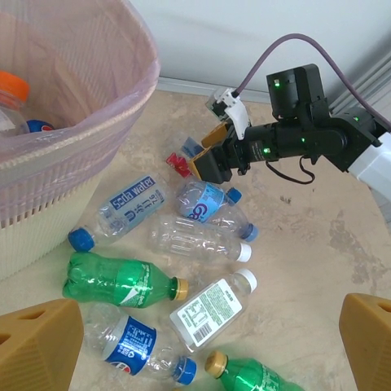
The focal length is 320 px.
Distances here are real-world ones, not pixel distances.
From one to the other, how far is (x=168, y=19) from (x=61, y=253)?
0.487 m

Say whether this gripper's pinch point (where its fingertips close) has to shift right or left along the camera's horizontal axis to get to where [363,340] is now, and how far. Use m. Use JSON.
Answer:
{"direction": "right", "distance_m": 0.039}

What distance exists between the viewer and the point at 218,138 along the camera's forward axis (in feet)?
1.855

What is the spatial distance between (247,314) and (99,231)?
27.2cm

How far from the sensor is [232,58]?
0.762 meters

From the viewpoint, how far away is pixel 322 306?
23.09 inches

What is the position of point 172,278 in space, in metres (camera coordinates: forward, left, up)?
(0.451, 0.031, -0.118)

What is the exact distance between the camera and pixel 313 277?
609 mm

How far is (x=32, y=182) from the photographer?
0.196m

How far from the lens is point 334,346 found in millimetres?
557

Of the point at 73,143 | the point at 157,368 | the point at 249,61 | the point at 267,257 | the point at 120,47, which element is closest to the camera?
the point at 73,143

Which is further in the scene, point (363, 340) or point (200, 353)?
point (200, 353)

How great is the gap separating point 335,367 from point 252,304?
18.7cm

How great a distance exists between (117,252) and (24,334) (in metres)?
0.406

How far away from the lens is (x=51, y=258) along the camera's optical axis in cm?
42.7

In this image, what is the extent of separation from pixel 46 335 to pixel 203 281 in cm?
44.5

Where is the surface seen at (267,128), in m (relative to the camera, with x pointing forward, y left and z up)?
(0.473, -0.108, 0.101)

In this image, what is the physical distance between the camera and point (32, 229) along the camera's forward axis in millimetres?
283

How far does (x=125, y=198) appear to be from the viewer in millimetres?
449

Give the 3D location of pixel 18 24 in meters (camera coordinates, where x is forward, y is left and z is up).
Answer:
(0.336, 0.186, 0.180)

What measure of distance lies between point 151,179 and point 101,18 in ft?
0.807

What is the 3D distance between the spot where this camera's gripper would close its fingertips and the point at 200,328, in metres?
0.365

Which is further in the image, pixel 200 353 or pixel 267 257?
pixel 267 257

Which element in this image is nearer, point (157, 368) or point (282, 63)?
point (157, 368)

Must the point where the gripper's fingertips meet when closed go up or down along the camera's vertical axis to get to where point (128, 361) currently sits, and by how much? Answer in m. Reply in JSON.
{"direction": "down", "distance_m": 0.158}

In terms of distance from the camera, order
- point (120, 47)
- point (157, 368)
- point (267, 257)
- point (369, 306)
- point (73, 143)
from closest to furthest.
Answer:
point (369, 306) → point (73, 143) → point (120, 47) → point (157, 368) → point (267, 257)

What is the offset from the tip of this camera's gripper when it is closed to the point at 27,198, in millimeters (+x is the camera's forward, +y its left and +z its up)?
(120, 115, 32)
